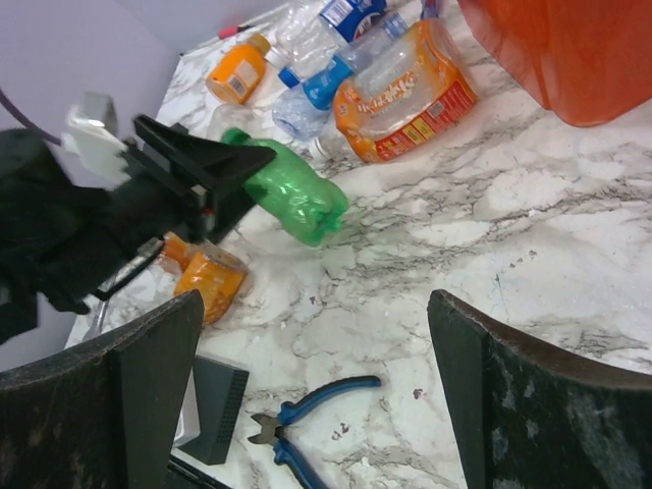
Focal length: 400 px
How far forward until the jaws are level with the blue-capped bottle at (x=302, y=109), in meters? 0.387 m
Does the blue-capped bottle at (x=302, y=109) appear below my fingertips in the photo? no
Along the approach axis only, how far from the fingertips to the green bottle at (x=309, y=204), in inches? 7.1 in
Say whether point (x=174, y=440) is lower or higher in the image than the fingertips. lower
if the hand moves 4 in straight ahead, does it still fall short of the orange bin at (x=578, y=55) yes
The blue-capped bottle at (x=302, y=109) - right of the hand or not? no
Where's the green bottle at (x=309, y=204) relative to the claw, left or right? left
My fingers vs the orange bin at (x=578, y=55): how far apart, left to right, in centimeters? right: 18.3 cm
